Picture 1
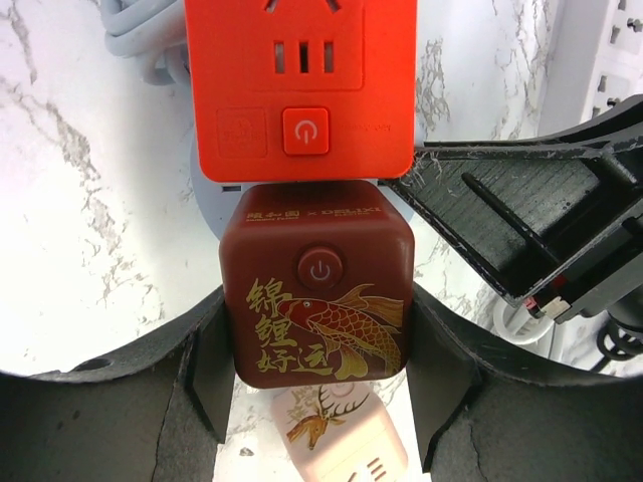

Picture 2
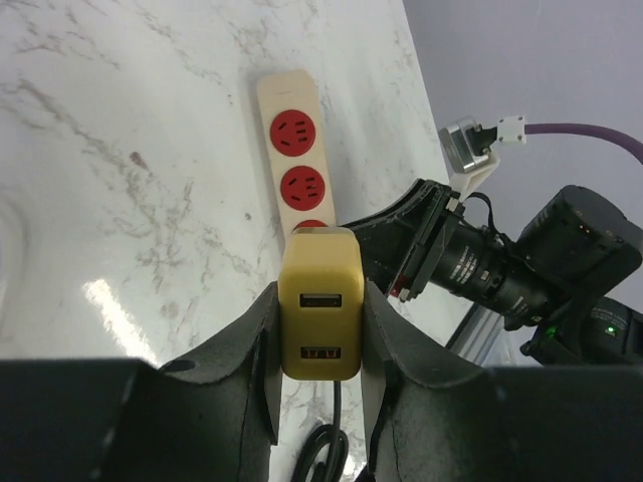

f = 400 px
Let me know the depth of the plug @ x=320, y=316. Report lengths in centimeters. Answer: Approx. 12.0 cm.
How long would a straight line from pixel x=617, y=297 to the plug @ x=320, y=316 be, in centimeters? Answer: Approx. 62.9 cm.
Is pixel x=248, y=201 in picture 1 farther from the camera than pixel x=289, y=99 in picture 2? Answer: No.
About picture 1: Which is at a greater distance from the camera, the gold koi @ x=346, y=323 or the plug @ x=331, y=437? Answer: The plug.
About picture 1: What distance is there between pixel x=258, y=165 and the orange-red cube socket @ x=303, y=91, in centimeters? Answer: Approx. 2.2 cm.
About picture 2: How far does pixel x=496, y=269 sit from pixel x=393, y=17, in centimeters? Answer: Approx. 35.1 cm.
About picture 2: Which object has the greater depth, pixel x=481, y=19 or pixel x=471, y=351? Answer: Pixel x=471, y=351.
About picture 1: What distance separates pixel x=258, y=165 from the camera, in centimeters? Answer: Approx. 10.5 cm.
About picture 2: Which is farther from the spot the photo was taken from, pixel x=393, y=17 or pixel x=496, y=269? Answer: Pixel x=393, y=17.
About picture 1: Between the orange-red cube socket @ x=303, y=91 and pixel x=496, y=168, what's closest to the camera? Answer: The orange-red cube socket @ x=303, y=91.
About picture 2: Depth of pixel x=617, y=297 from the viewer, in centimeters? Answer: Approx. 57.4 cm.
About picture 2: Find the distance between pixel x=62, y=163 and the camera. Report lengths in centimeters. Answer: Approx. 23.5 cm.
